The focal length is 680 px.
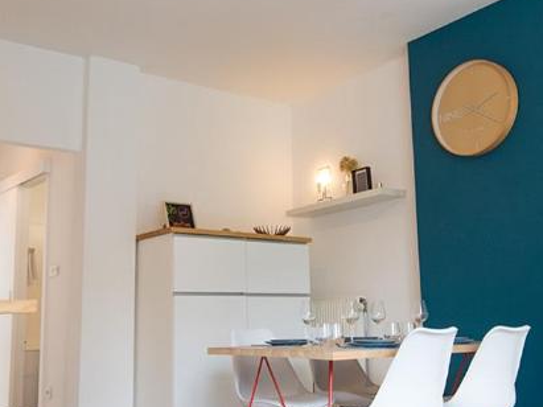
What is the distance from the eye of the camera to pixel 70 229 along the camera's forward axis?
16.6ft

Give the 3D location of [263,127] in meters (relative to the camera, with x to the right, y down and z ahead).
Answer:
(-0.08, -0.67, 6.12)

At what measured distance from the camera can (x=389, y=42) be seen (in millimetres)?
4996

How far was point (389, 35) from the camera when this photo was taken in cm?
486

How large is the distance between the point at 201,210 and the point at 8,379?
7.84 feet

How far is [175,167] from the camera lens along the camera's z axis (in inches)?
217

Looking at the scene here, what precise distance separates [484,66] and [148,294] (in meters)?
2.73

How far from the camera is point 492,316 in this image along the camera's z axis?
4.17m

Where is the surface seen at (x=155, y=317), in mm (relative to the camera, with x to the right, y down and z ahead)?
(-818, 803, 4756)

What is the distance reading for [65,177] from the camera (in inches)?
204

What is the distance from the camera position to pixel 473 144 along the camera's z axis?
4.36m

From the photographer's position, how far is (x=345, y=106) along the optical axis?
569 cm

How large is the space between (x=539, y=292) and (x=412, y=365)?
4.81 ft

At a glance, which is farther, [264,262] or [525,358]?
[264,262]

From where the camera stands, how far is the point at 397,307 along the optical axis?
4.96 meters

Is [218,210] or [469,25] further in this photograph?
[218,210]

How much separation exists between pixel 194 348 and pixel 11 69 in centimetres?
235

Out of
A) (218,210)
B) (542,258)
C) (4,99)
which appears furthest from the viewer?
(218,210)

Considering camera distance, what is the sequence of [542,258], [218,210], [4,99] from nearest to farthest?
[542,258], [4,99], [218,210]

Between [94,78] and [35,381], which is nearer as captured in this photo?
[94,78]

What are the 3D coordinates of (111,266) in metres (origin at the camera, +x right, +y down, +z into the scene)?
(-1.15, 0.45, 4.87)

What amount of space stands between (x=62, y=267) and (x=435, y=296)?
9.01 ft

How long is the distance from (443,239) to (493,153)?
2.15 ft
